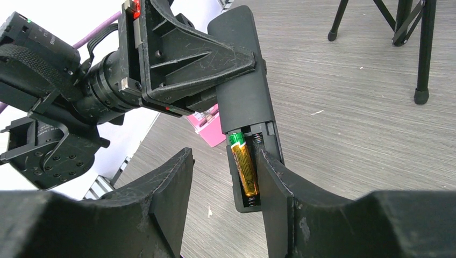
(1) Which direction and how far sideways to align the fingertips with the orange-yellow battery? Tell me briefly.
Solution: To be in line with the orange-yellow battery, the fingertips should slide 12 mm right.
